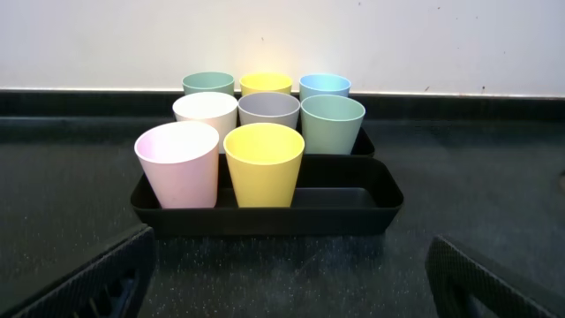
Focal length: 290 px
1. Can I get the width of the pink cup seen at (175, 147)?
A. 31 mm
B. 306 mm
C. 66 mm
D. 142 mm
C. 66 mm
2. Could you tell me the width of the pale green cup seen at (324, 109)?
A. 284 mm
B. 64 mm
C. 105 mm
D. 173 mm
B. 64 mm
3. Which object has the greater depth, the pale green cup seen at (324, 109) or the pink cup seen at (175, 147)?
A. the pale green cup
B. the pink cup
A. the pale green cup
